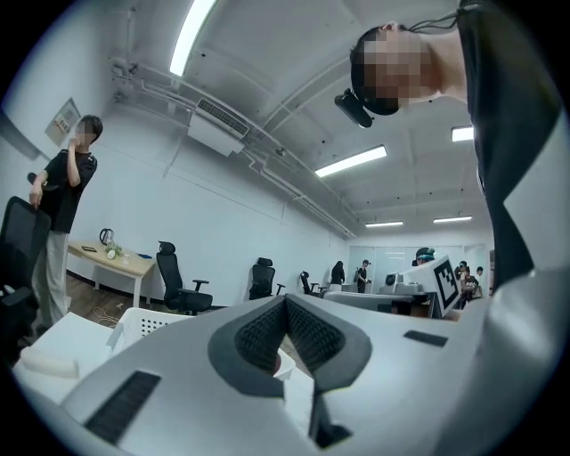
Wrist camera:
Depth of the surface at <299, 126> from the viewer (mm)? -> 2334 millimetres
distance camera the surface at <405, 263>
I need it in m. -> 3.90 metres
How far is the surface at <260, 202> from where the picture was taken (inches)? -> 123 inches
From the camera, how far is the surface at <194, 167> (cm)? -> 214 centimetres
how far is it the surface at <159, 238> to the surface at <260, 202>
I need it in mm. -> 2173 millimetres
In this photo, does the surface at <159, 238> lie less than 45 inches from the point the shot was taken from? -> No
